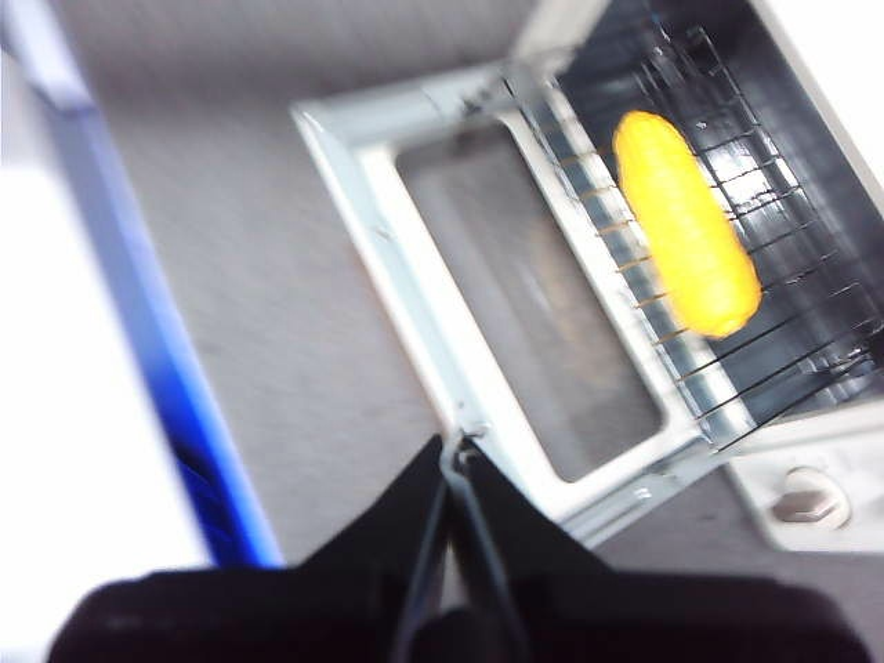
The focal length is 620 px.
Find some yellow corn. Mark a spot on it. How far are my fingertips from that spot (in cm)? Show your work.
Where the fingertips would meet: at (452, 449), depth ≈ 13.4 cm
Yellow corn: at (705, 265), depth ≈ 32.3 cm
Ahead = object depth - fingertip depth = 32.3 - 13.4 = 18.9 cm
Right of the fingertips ≈ 13.0 cm
Down from the fingertips ≈ -5.9 cm
Total distance = sqrt(ahead^2 + right^2 + down^2) = sqrt(18.9^2 + 13.0^2 + (-5.9)^2) = 23.7 cm
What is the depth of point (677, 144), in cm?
34.6
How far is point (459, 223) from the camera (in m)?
0.424
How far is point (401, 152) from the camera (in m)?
0.425
